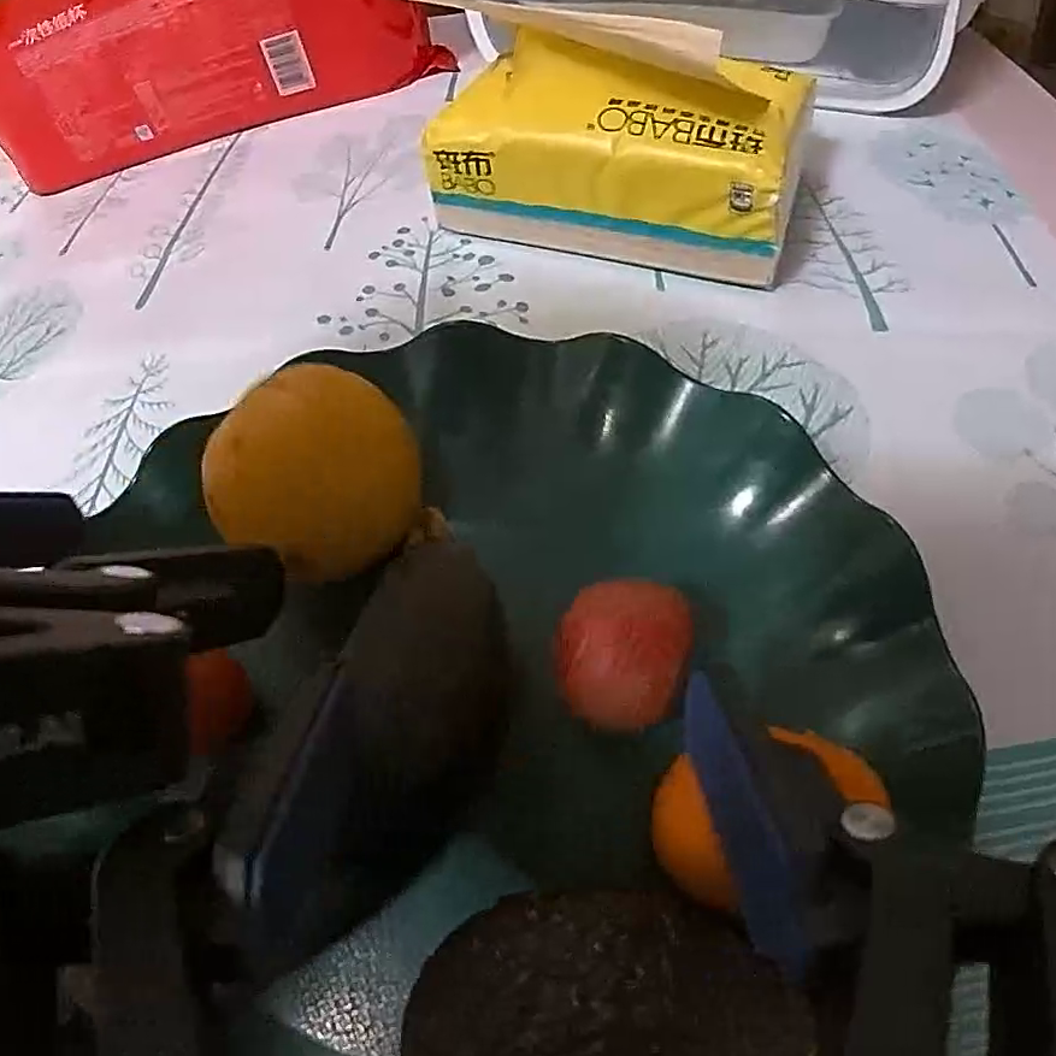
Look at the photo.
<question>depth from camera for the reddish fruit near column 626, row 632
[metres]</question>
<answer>About 0.146 metres.</answer>
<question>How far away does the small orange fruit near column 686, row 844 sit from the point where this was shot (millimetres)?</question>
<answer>Roughly 114 millimetres.</answer>
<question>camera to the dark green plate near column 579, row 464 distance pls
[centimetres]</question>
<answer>It's about 19.3 centimetres away.</answer>
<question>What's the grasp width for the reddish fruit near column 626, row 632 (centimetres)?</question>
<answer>Approximately 2.8 centimetres.</answer>
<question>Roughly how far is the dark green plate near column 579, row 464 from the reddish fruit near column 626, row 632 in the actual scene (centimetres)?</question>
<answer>5.9 centimetres</answer>
